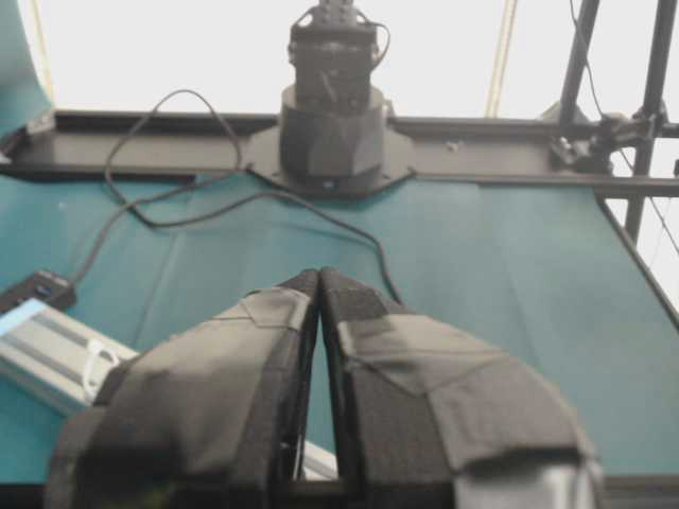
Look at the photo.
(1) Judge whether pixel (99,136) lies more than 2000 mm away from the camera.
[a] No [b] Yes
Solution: [a] No
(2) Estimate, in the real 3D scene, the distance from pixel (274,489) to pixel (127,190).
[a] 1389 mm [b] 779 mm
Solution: [b] 779 mm
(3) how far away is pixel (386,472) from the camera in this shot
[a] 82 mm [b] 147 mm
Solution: [a] 82 mm
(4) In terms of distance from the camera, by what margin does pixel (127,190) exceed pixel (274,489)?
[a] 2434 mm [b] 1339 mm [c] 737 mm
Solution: [c] 737 mm
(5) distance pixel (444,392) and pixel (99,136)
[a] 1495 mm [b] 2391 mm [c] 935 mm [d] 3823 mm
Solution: [c] 935 mm
